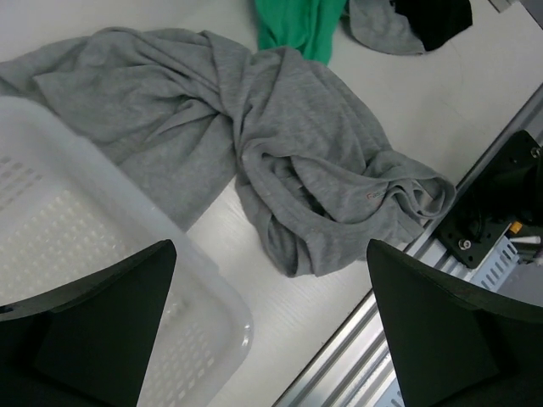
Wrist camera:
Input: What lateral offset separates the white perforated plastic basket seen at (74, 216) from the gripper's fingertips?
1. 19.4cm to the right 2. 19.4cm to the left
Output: 2
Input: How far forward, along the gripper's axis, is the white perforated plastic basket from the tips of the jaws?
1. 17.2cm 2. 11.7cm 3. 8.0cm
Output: 2
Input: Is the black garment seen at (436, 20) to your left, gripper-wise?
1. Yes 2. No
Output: 2
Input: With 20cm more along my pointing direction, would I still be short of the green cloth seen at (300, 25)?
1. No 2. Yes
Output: 2
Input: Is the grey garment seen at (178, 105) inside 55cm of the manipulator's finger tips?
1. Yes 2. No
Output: 1
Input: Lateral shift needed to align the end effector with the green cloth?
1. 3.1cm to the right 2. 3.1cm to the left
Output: 1
